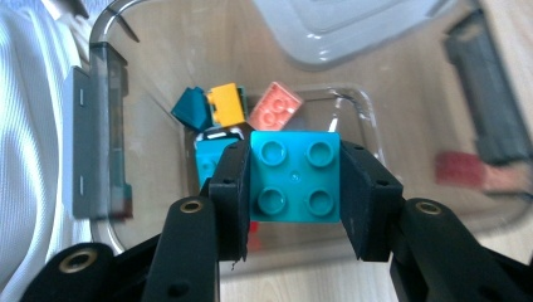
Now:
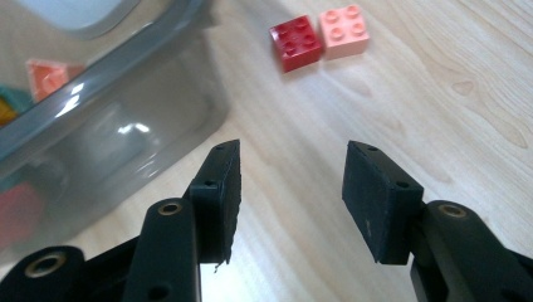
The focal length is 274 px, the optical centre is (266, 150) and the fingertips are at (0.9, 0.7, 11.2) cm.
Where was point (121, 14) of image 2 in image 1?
[346, 58]
